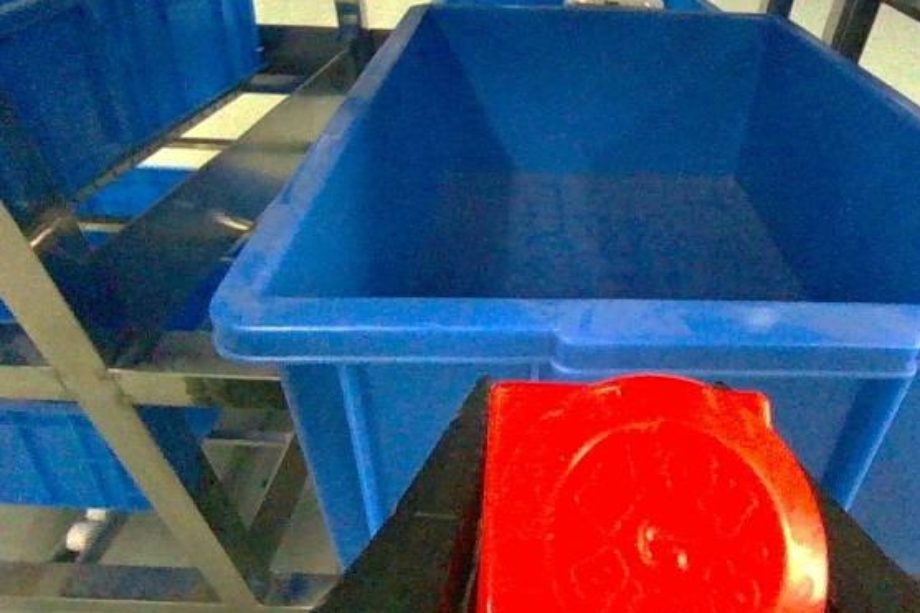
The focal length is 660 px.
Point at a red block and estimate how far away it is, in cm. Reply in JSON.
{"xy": [651, 508], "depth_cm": 6.4}
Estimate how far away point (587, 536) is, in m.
0.063
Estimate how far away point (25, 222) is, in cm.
38.0
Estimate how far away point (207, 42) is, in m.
0.897
